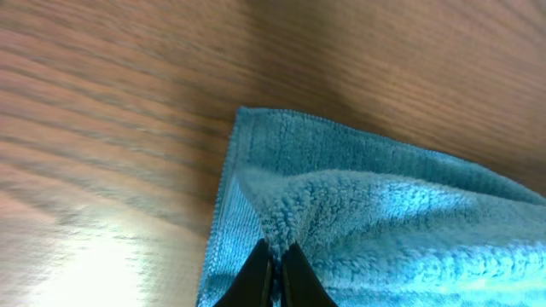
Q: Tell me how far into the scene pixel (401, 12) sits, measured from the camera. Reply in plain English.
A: 19cm.
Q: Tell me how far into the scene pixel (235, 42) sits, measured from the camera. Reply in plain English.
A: 16cm.
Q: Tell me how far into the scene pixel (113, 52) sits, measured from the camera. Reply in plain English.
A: 14cm.
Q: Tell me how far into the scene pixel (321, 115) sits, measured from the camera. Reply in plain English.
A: 18cm.
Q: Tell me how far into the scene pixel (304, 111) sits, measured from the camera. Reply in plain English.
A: 17cm.
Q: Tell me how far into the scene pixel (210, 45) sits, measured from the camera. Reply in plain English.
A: 16cm.
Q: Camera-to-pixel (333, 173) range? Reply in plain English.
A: Depth: 16cm.
